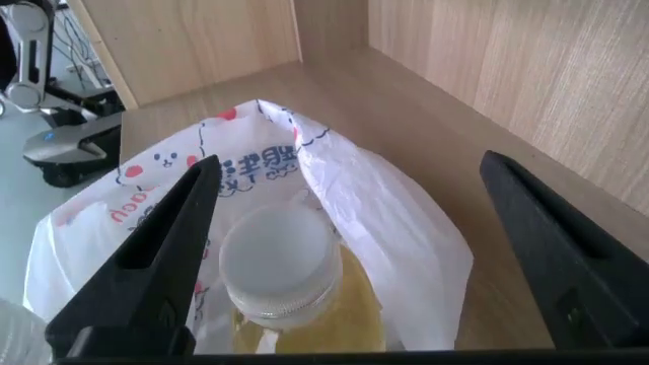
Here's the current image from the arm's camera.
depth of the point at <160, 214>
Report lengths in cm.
8.7 cm.

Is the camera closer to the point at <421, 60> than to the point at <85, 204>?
Nope.

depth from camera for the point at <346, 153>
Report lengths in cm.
23.9 cm.

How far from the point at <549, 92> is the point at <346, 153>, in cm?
26.7 cm.

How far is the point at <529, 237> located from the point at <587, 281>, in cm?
2.1 cm.

